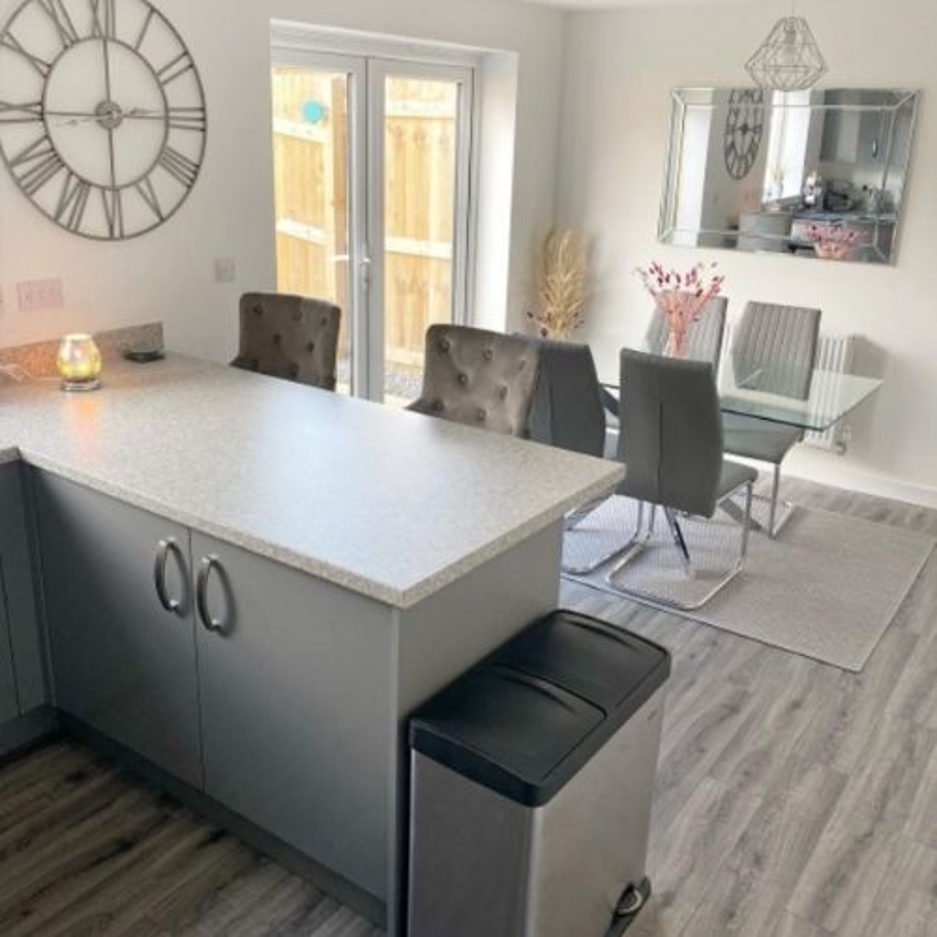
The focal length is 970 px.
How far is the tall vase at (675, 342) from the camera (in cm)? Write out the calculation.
Edges: (675, 332), (675, 358)
True span ~ 11.2 cm
Span in pixels = 358 - 332 = 26 px
Distance from the camera = focal length * true span / span in pixels = 970 * 11.2 / 26 = 417.8 cm
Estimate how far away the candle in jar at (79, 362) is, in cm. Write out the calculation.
Edges: (79, 333), (79, 391)
True span ~ 17.9 cm
Span in pixels = 391 - 333 = 58 px
Distance from the camera = focal length * true span / span in pixels = 970 * 17.9 / 58 = 299.4 cm
